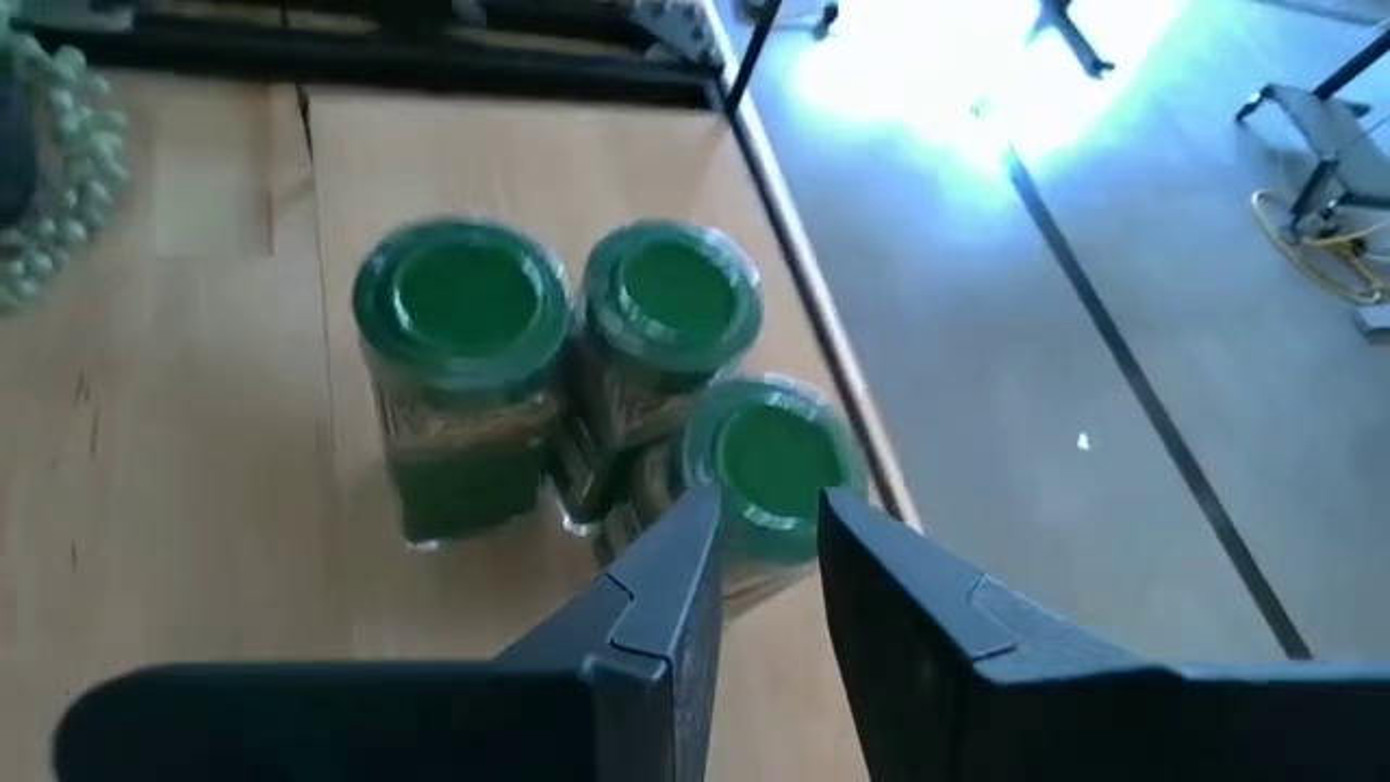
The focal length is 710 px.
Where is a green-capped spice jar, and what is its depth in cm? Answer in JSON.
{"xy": [461, 303], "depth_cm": 14.9}
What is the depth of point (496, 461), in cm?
17.9
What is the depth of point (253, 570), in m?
0.243
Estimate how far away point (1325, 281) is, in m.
2.144
